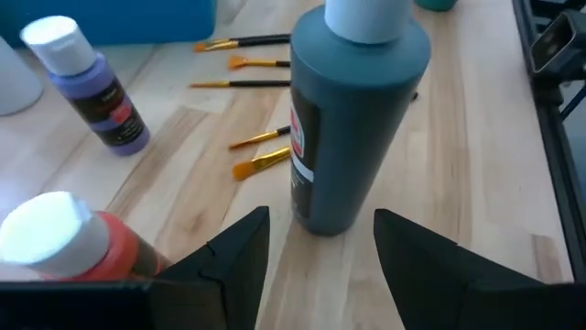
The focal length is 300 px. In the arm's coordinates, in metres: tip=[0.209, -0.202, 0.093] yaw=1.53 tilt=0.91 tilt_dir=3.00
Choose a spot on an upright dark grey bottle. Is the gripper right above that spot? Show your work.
Upright dark grey bottle: at (352, 119)
Going straight down, the gripper lands at: (293, 274)
Gap right in the picture: about 0.007 m
Gap up in the picture: about 0.028 m
Picture right, in the arm's axes = (cos(yaw), sin(yaw)) = (cos(1.53), sin(1.53)) = (0.041, 0.999)
Picture up, in the arm's axes = (-sin(yaw), cos(yaw)) = (-0.999, 0.041)
Move = gap right * picture right + gap up * picture up = 0.007 * (0.041, 0.999) + 0.028 * (-0.999, 0.041) = (-0.028, 0.008) m
Goal = tip + move = (0.209, -0.202) + (-0.028, 0.008) = (0.181, -0.194) m
Length of the move = sqrt((-0.028)^2 + 0.008^2) = 0.029 m
Lined up (within 0.02 m)? 0.029 >= 0.02, so no
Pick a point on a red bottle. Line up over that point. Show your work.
Red bottle: at (63, 247)
Going straight down, the gripper lands at: (293, 274)
Gap right in the picture: about -0.090 m
Gap up in the picture: about -0.012 m (measured in the arm's xy plane; from this camera angle, the point appears above the landing spot)
Picture right, in the arm's axes = (cos(yaw), sin(yaw)) = (cos(1.53), sin(1.53)) = (0.041, 0.999)
Picture up, in the arm's axes = (-sin(yaw), cos(yaw)) = (-0.999, 0.041)
Move = gap right * picture right + gap up * picture up = -0.090 * (0.041, 0.999) + (-0.012) * (-0.999, 0.041) = (0.008, -0.090) m
Goal = tip + move = (0.209, -0.202) + (0.008, -0.090) = (0.217, -0.292) m
Length of the move = sqrt(0.008^2 + (-0.090)^2) = 0.090 m
Lined up before moving (within 0.02 m)? 0.090 >= 0.02, so no
